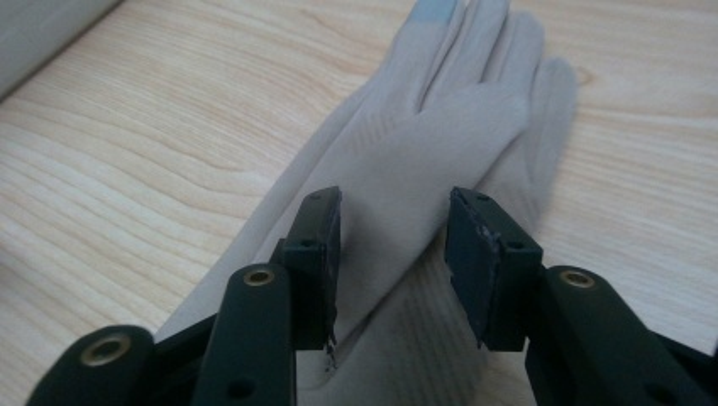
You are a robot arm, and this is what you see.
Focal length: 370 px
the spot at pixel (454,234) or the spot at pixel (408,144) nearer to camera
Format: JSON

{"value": "spot at pixel (454,234)"}

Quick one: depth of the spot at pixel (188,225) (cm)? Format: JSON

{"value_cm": 13.5}

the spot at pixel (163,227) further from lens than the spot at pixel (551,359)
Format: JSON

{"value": true}

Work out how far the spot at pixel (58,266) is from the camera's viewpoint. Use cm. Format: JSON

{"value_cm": 13.4}

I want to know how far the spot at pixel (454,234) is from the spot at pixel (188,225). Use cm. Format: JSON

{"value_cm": 9.7}

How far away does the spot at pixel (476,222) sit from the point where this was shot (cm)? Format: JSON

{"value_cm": 8.0}

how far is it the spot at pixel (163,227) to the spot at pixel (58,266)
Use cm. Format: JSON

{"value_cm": 4.0}

